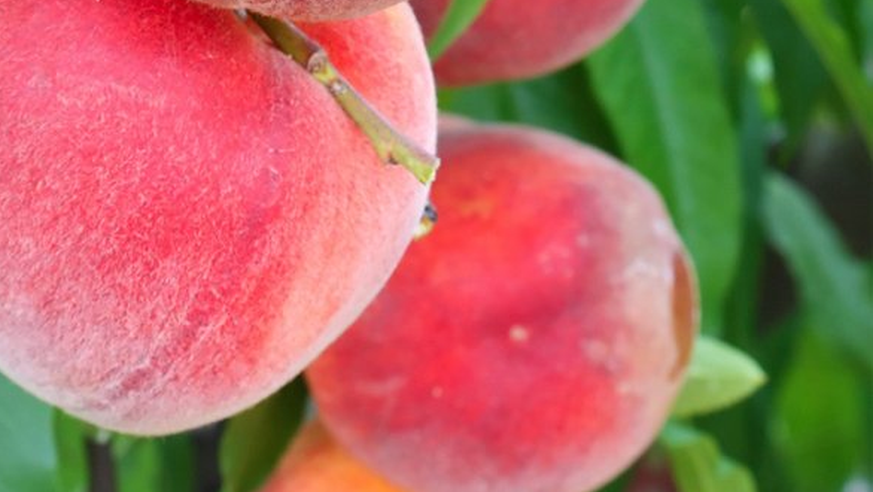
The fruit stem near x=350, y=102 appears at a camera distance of 13.7 in.
